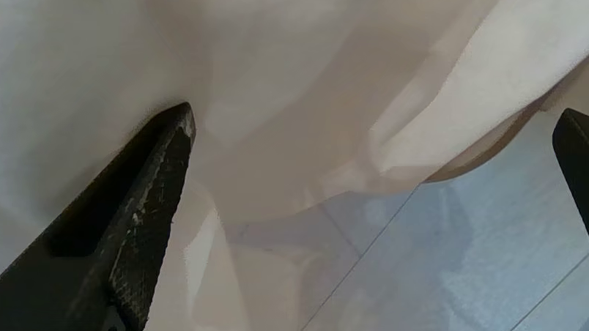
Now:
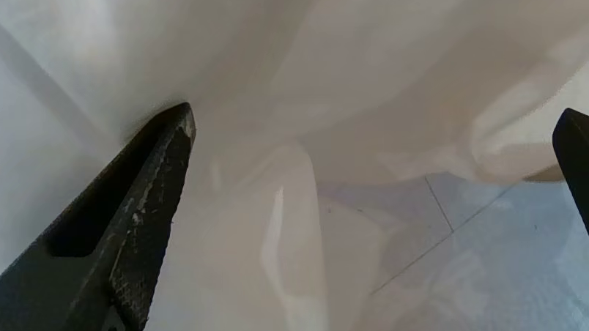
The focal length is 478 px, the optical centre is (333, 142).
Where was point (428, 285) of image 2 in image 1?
[346, 317]
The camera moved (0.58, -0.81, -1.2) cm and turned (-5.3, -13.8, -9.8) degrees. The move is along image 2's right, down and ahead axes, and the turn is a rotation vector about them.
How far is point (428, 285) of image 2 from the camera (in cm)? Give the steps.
Match in image 1: (346, 317)
Lens distortion: small
Corrected for the turn = (346, 317) rotated by (5.3, 13.8, 9.8) degrees = (435, 282)
Disparity in x = 435 − 428 = 7 px, too small to triangulate
Depth by eye ≈ 67.6 cm
